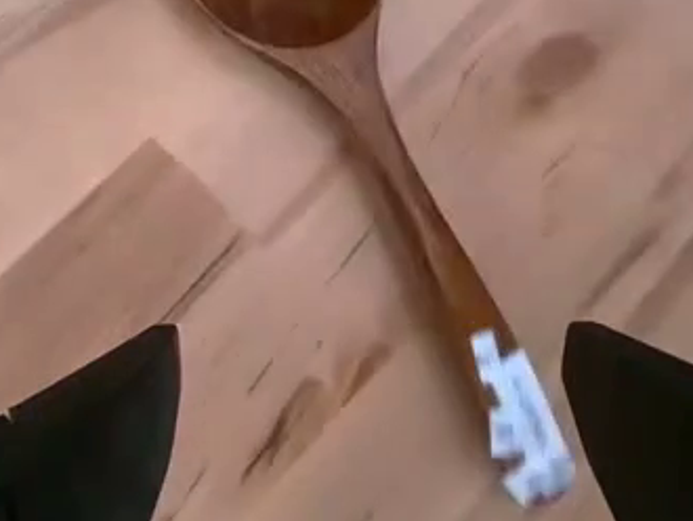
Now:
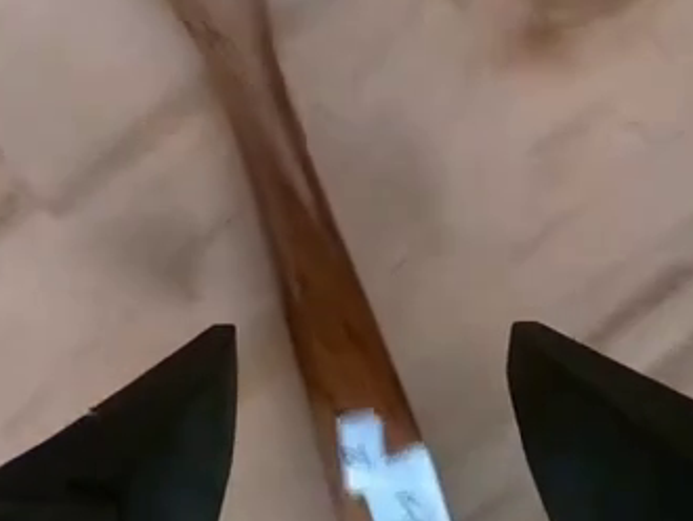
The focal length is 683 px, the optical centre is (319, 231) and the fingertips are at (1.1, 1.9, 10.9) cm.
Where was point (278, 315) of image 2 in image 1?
[409, 292]
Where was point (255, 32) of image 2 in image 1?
[382, 114]
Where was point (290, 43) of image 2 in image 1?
[392, 122]
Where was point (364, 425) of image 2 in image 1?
[485, 339]
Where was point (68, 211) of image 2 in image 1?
[271, 242]
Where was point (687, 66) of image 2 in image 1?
[624, 111]
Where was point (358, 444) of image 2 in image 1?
[482, 352]
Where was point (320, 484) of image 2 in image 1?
[457, 392]
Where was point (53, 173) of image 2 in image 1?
[260, 220]
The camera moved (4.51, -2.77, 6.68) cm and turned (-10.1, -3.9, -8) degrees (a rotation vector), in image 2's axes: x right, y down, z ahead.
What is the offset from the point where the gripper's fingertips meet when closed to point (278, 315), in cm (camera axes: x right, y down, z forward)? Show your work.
In image 1: (409, 292)
Lens distortion: small
With the camera's turn undone = (409, 292) rotated by (10.1, 3.9, 8) degrees = (456, 187)
Disparity in x = 456 - 278 = 178 px
Pixels from centre = 456 - 319 = 137 px
Depth = (focal length * move right - pixels from centre * move ahead) / disparity = (683 * 4.51 - 137 * 6.68) / 178 = (3080.33 - 915.16) / 178 = 2165.17 / 178 = 12.2 cm
Right of the camera = (x - centre x) * depth / focal length = (278 - 319) * 12.2 / 683 = -0.7 cm
Down from the camera = (y - centre y) * depth / focal length = (315 - 231) * 12.2 / 683 = 1.5 cm
From the fingertips = (right, down, depth) - fingertips = (-0.7, 1.5, 12.2) - (1.1, 1.9, 10.9) = (-1.8, -0.4, 1.3) cm
Between the fingers? maybe
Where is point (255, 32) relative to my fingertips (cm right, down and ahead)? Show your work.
In image 1: (382, 114)
Lens distortion: small
With the camera's turn undone = (382, 114) rotated by (10.1, 3.9, 8) degrees = (459, -3)
Disparity in x = 459 - 255 = 204 px
Pixels from centre = 459 - 319 = 140 px
Depth = (focal length * move right - pixels from centre * move ahead) / disparity = (683 * 4.51 - 140 * 6.68) / 204 = (3080.33 - 935.2) / 204 = 2145.13 / 204 = 10.5 cm
Right of the camera = (x - centre x) * depth / focal length = (255 - 319) * 10.5 / 683 = -1.0 cm
Down from the camera = (y - centre y) * depth / focal length = (32 - 231) * 10.5 / 683 = -3.1 cm
From the fingertips = (right, down, depth) - fingertips = (-1.0, -3.1, 10.5) - (1.1, 1.9, 10.9) = (-2.1, -5.0, -0.4) cm
Between the fingers? no
